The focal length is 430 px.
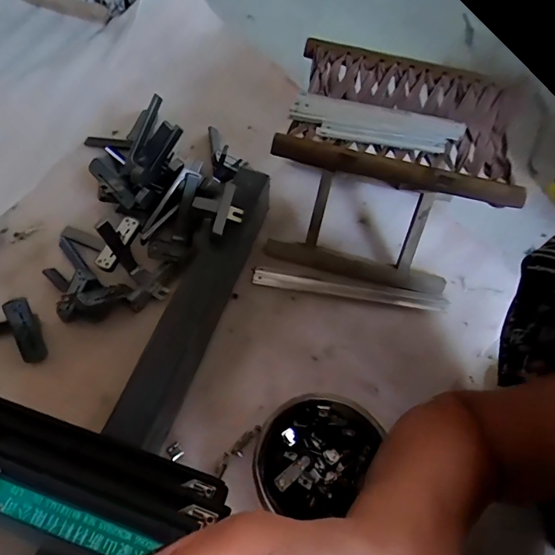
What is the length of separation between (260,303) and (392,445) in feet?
1.519

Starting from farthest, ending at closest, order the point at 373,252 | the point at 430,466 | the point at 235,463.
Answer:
the point at 373,252 → the point at 235,463 → the point at 430,466

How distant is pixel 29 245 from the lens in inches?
30.42

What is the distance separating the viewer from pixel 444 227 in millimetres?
807

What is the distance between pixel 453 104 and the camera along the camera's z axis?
62.1cm

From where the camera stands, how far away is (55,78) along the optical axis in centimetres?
104.2

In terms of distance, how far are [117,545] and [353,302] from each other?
0.505m

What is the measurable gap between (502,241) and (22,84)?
1.156 metres

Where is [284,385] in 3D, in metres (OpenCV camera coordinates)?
(0.010, 0.163, 0.649)

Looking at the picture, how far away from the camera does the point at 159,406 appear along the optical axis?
0.639 m

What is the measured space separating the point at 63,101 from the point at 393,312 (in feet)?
3.092

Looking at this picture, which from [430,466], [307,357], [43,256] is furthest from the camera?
[43,256]

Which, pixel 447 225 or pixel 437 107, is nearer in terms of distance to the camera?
pixel 437 107

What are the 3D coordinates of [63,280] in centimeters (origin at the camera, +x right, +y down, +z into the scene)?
(-37.0, 0.6, 74.2)

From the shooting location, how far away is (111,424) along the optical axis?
60.6 centimetres

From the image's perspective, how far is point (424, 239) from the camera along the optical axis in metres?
0.809

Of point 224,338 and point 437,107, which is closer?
point 437,107

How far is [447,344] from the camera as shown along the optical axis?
71.3 cm

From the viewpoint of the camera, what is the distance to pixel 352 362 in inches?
26.27

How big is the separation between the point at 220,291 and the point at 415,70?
17.70 inches

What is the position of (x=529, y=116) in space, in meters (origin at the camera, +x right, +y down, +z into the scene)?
(0.524, -0.336, 0.895)

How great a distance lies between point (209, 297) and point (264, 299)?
0.307 feet

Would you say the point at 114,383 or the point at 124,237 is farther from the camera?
the point at 124,237
